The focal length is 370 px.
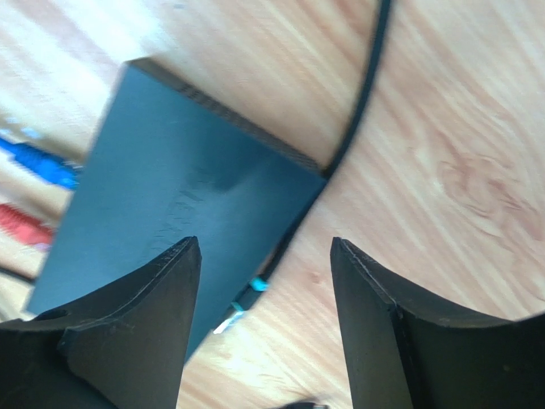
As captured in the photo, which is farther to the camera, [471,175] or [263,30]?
[471,175]

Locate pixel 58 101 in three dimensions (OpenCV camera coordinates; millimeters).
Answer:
(-106, -51, 178)

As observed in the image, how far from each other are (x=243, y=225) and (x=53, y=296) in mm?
117

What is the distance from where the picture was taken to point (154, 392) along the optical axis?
0.296 ft

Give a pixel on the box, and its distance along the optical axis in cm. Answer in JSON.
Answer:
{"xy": [180, 188], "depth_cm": 17.2}

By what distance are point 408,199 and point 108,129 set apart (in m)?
0.157

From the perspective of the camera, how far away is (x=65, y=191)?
20.0 centimetres

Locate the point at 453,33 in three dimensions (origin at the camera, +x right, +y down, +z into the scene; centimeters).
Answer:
(8.2, -7.8, 16.7)

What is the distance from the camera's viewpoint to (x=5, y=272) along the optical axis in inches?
8.74

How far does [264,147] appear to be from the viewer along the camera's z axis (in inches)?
6.46

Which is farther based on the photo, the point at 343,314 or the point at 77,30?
the point at 77,30

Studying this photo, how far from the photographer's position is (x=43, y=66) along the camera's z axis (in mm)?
170

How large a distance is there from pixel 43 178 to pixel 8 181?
0.119 ft

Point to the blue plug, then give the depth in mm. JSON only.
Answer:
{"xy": [47, 166], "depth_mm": 176}

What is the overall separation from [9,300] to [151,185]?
0.489ft

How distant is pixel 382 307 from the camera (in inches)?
3.13

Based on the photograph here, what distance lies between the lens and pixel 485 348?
47mm

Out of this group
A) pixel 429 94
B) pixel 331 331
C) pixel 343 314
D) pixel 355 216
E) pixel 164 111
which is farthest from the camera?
pixel 331 331

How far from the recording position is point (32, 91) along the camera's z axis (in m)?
0.175
